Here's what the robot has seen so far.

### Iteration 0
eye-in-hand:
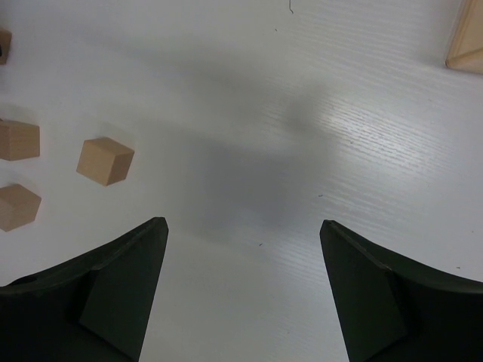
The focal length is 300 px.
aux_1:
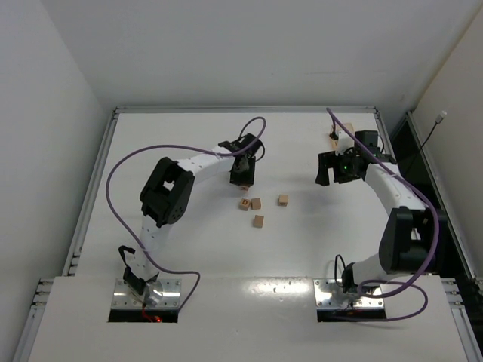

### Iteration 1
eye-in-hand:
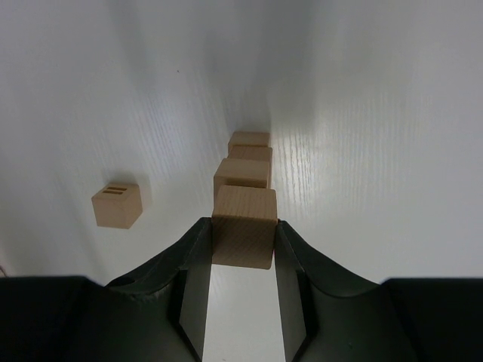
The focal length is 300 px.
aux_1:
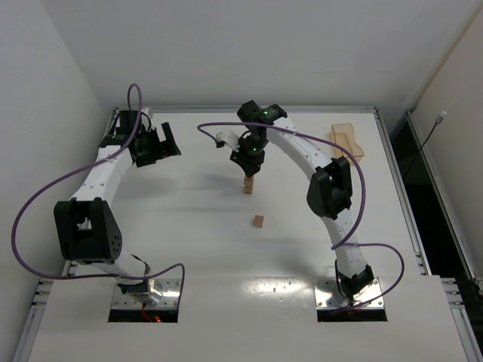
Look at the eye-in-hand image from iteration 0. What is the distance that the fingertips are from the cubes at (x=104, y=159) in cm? 15.0
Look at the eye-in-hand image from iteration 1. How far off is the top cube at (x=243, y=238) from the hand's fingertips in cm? 1.0
